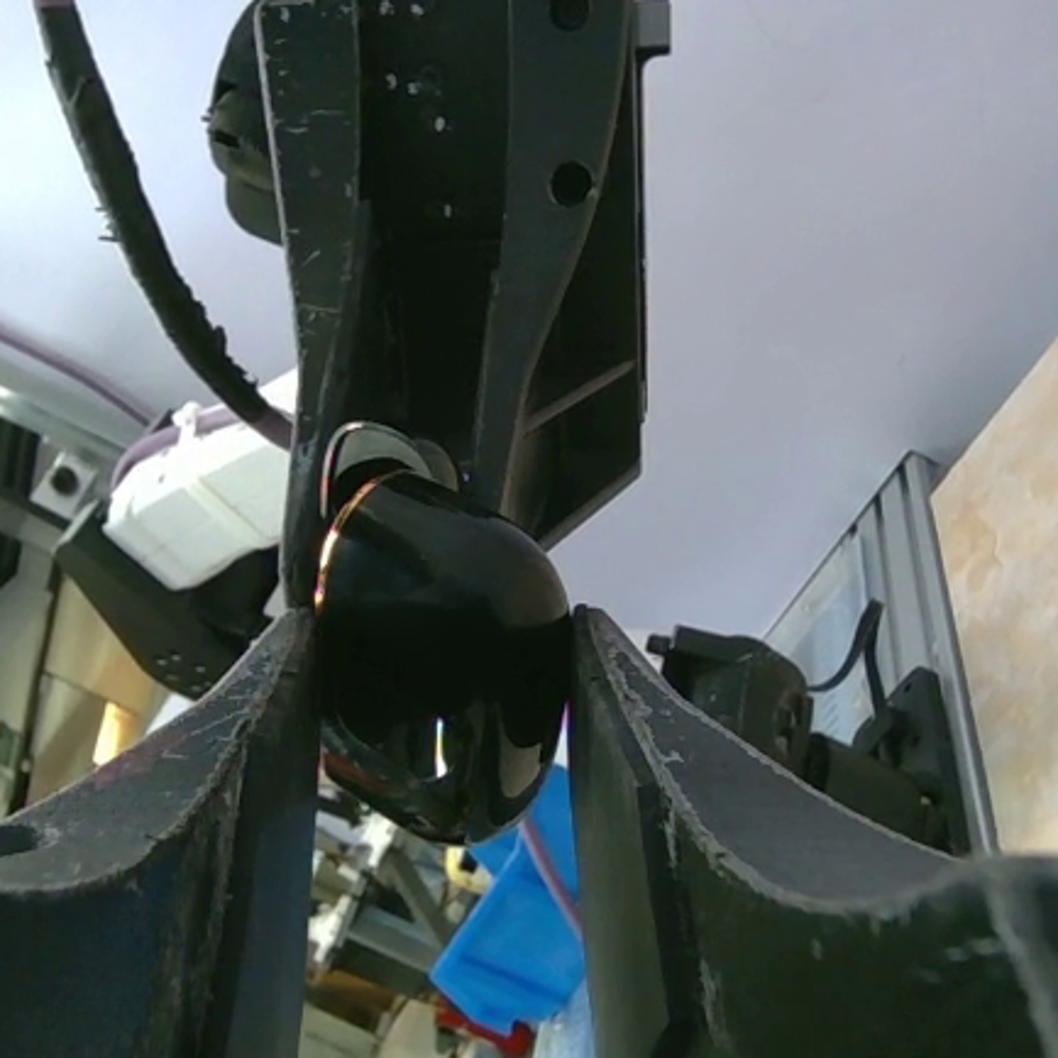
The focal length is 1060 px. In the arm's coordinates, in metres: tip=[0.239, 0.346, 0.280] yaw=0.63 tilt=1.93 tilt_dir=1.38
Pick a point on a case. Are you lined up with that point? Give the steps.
Case: pixel (438, 585)
Going straight down, the gripper lands: right of the picture
Error right in the picture ≈ 0.006 m (measured in the arm's xy plane; from this camera angle, the point appears left of the landing spot)
Error up in the picture ≈ -0.018 m
Picture right, in the arm's axes = (cos(yaw), sin(yaw)) = (cos(0.63), sin(0.63)) = (0.808, 0.589)
Picture up, in the arm's axes = (-sin(yaw), cos(yaw)) = (-0.589, 0.808)
Move = error right * picture right + error up * picture up = 0.006 * (0.808, 0.589) + (-0.018) * (-0.589, 0.808) = (0.015, -0.011) m
Target = tip + move = (0.239, 0.346) + (0.015, -0.011) = (0.254, 0.335) m
Distance to move = sqrt(0.015^2 + (-0.011)^2) = 0.019 m
Lined up (within 0.02 m)? 0.019 < 0.02, so yes
